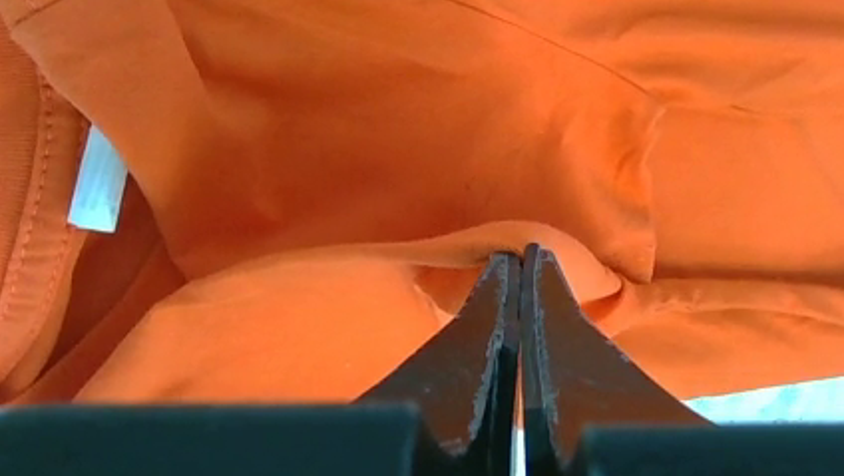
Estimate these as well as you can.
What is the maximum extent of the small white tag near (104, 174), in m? 0.02
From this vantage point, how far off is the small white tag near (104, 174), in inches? 7
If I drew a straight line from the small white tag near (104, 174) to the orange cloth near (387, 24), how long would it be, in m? 0.09
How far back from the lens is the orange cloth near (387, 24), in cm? 23
